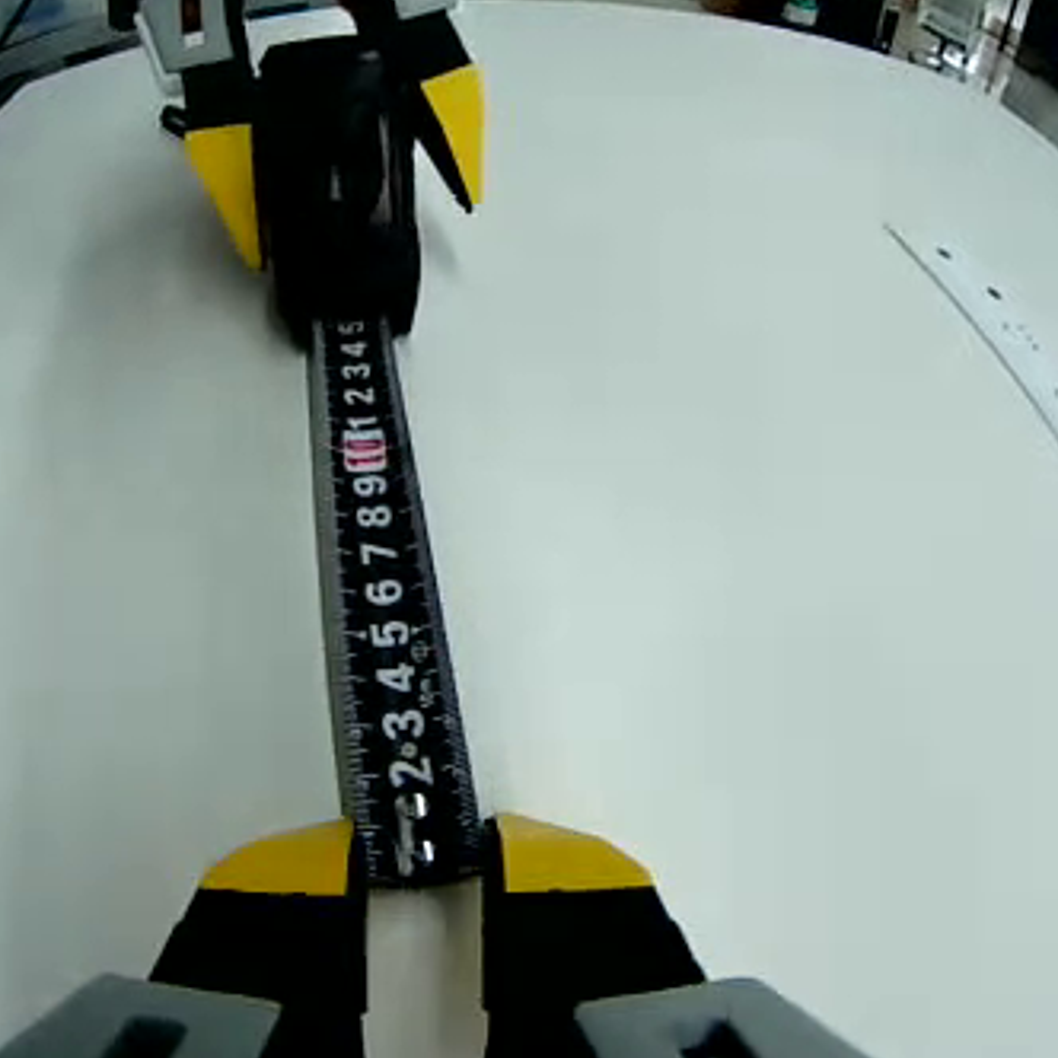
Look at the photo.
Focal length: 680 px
The black tape measure seen at <403, 756> — how wide is it in reality, in cm?
Answer:
I'd estimate 2.4 cm.
If I'm looking through this camera, how far away is the black tape measure seen at <403, 756>, in cm?
Answer:
Somewhere near 12.3 cm.
